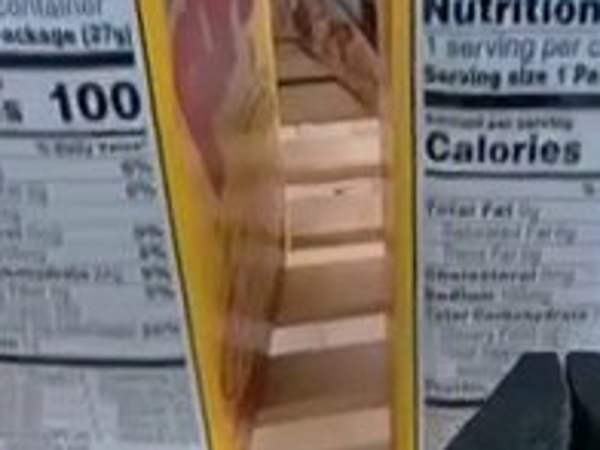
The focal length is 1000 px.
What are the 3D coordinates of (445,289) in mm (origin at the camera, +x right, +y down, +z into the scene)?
(21, 9, 140)

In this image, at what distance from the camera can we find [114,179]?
137mm

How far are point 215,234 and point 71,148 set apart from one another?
2.8 cm

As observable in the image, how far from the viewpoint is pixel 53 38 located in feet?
0.41

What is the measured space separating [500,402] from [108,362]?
3.28 inches

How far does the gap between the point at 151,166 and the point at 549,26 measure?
55mm

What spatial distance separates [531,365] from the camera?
98mm

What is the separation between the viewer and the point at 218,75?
156mm

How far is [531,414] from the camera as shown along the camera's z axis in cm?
8.5

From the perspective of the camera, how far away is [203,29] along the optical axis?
5.67 inches

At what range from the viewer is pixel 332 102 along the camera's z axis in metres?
0.29

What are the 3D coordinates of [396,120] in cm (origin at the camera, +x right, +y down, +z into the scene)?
(1.3, -1.3, 12.6)

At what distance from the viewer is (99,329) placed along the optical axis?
154mm

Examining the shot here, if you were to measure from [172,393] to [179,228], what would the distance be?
0.03 meters

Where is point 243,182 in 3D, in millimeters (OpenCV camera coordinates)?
(-9, -7, 175)

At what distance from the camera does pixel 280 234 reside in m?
0.21
